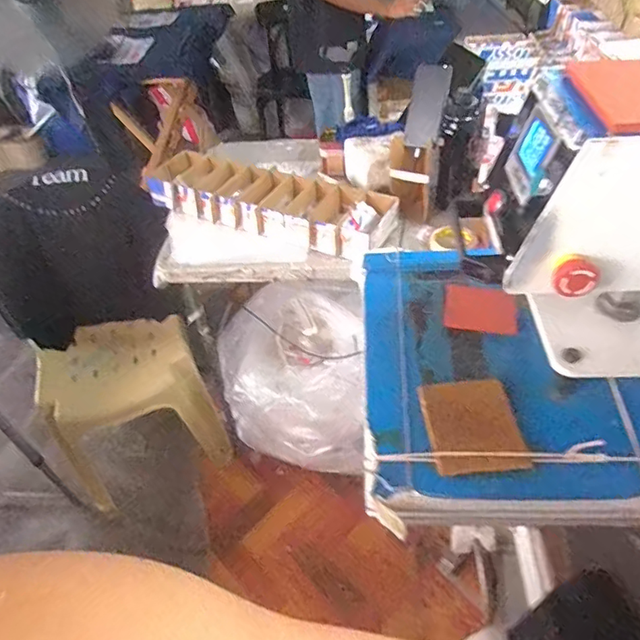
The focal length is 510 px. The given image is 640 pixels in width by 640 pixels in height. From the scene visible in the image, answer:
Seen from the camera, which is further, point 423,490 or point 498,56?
point 498,56

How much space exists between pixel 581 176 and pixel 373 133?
96.5 centimetres

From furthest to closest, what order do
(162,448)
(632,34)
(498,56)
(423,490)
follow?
(162,448), (498,56), (632,34), (423,490)

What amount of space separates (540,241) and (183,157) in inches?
45.84

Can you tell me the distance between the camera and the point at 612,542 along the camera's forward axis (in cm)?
62.4

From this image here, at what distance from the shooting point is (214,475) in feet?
5.62

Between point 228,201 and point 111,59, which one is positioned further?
point 111,59

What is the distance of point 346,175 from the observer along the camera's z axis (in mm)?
1350

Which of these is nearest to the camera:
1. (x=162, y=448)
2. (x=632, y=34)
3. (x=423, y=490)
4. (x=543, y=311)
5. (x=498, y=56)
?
(x=423, y=490)

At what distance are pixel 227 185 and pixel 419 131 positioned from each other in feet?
1.63

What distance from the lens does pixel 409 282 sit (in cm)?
77.3

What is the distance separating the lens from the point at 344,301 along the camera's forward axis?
1508 millimetres

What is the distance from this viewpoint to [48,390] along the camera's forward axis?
1.41m

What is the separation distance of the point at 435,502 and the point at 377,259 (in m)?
0.40

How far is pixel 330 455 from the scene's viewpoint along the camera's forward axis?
5.090ft

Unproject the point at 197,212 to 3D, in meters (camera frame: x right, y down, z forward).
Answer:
(-0.305, -0.270, 1.274)

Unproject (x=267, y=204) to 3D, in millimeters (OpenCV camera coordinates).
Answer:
(-123, -273, 1188)

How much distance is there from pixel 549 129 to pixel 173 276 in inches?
36.27

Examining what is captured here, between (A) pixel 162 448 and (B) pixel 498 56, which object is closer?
(B) pixel 498 56

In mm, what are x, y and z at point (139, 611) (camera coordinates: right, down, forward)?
(-64, 102, 190)

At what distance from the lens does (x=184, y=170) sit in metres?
1.37

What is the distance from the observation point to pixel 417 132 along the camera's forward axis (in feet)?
3.65

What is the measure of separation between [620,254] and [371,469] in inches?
12.72
